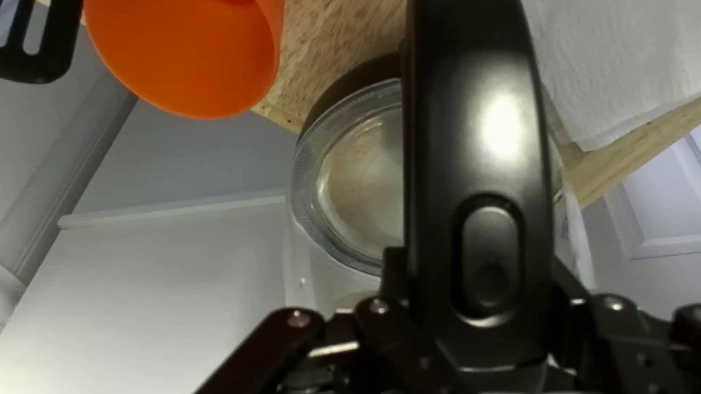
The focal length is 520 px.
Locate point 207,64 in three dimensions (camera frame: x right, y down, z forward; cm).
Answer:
(-6.9, -6.4, 25.8)

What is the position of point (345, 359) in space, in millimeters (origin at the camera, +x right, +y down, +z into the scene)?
(-1, 37, 117)

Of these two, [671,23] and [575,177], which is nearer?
[671,23]

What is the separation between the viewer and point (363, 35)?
0.969ft

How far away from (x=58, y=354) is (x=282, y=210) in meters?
0.224

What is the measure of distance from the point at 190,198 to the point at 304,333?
0.459 metres

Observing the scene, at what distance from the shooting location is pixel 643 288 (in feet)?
2.952

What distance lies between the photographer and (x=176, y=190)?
559mm

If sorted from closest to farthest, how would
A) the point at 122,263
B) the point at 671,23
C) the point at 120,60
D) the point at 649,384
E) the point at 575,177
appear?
the point at 649,384, the point at 120,60, the point at 671,23, the point at 575,177, the point at 122,263

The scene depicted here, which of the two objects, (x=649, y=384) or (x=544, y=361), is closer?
(x=649, y=384)

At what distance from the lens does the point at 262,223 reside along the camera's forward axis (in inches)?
19.37

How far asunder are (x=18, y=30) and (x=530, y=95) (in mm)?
245

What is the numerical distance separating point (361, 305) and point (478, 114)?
0.059m

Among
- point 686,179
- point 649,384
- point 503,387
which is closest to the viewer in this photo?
point 649,384

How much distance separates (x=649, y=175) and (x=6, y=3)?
43.89 inches

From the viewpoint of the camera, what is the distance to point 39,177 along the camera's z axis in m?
0.564

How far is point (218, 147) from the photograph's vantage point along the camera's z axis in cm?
58.9

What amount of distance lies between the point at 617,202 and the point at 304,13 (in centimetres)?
94.1

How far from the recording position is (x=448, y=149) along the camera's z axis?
136 millimetres

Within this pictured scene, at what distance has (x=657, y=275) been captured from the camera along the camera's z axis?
0.910 meters

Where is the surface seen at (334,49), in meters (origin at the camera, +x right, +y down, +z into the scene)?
(-0.009, -0.084, 0.303)

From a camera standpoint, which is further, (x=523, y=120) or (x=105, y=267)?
(x=105, y=267)

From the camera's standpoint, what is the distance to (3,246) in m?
0.508
